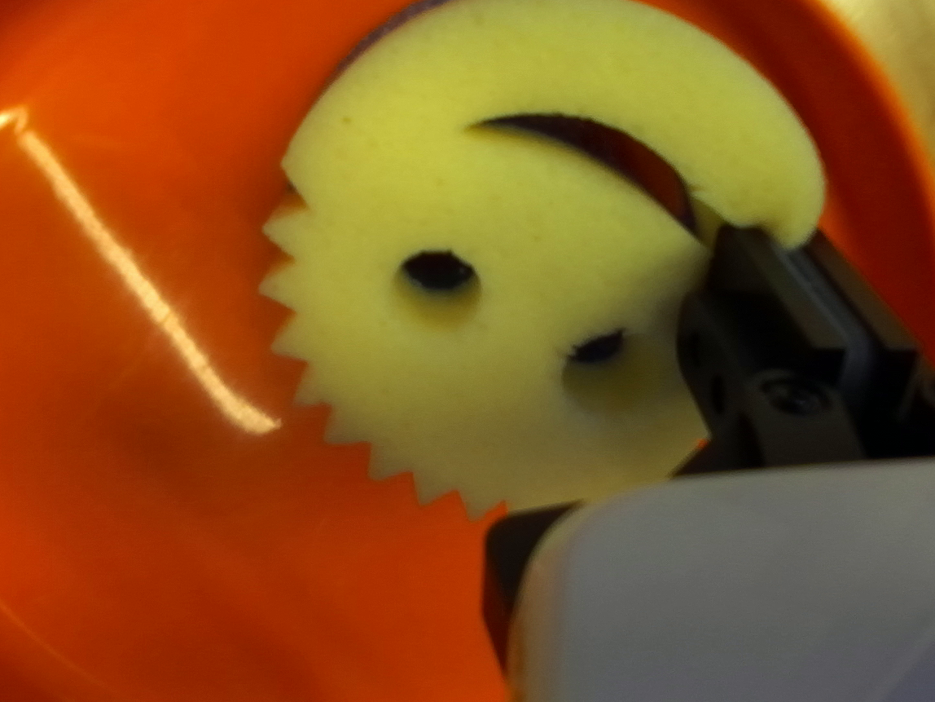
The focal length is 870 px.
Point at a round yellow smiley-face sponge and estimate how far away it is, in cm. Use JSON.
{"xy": [517, 209], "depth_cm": 14.7}
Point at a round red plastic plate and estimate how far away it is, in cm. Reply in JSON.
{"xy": [11, 324], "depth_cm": 18.9}
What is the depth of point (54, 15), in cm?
16.5
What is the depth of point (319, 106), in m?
0.145
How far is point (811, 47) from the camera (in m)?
0.169
